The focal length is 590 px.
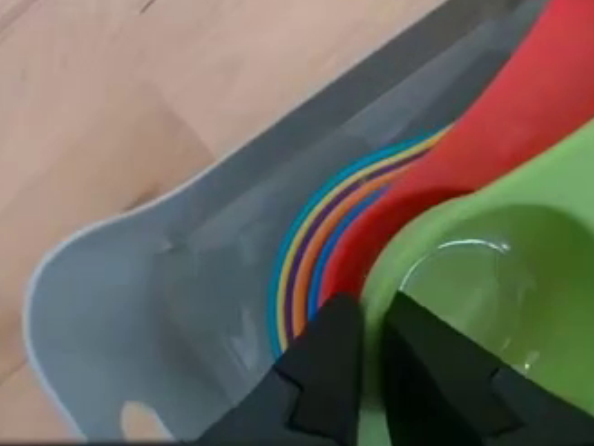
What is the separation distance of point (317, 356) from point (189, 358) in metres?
0.131

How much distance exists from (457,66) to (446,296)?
11.3 centimetres

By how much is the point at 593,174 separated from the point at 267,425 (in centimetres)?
7.4

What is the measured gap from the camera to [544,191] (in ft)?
0.334

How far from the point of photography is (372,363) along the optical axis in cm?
9.8

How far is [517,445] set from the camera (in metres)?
0.058

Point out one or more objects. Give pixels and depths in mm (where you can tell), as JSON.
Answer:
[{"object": "red plastic measuring cup", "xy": [526, 82]}, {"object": "translucent rectangular plastic basket", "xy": [118, 289]}, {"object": "lime-green plastic measuring cup", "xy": [580, 245], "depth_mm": 107}]

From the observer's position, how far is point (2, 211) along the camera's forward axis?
213mm

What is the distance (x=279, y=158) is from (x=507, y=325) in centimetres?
10.4

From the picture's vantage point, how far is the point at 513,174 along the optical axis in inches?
4.01

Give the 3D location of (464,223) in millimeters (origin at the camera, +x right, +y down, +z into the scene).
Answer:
(31, 0, 108)

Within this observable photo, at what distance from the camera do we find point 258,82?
0.208 meters

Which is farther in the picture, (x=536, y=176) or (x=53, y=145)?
(x=53, y=145)

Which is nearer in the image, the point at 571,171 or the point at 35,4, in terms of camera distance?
the point at 571,171

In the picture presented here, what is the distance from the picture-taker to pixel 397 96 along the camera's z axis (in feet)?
0.660

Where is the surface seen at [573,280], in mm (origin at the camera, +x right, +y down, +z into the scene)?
(54, 11, 112)

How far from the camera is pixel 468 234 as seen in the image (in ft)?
0.372

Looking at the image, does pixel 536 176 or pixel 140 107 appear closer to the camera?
pixel 536 176
